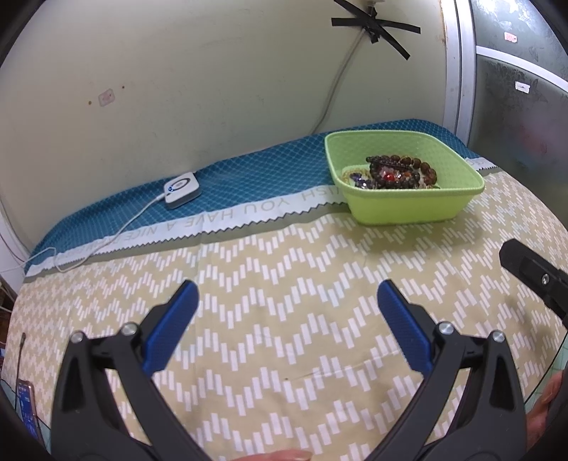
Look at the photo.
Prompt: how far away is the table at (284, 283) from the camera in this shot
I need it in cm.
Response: 17.6 cm.

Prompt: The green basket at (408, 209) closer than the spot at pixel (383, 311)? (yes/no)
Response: No.

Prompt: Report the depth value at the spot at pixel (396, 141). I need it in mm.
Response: 286 mm.

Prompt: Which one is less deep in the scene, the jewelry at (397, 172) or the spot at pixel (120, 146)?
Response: The jewelry at (397, 172).

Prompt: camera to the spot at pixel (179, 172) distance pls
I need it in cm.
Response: 36.9 cm.

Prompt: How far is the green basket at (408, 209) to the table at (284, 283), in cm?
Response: 13.0 cm.

